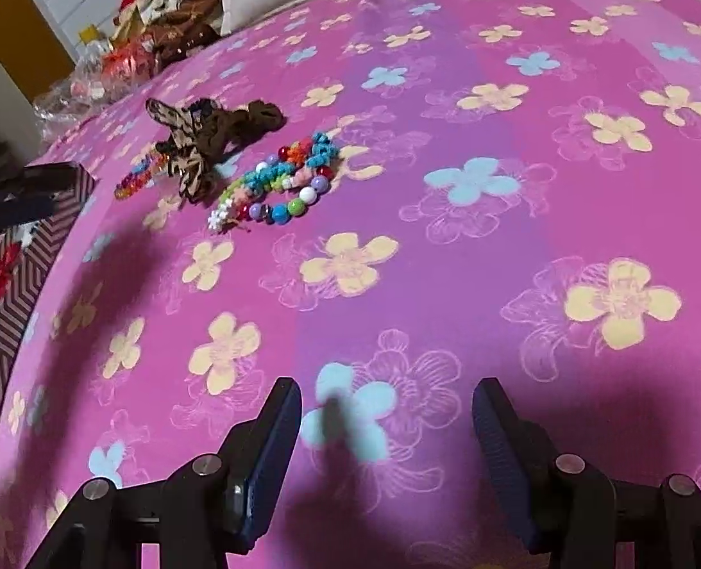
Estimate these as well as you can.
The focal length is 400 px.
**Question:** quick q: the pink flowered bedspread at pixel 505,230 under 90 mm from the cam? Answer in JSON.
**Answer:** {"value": false}

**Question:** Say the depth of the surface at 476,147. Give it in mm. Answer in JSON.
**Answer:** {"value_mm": 194}

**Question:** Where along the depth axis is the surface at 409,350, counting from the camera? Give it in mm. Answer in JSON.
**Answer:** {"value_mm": 143}

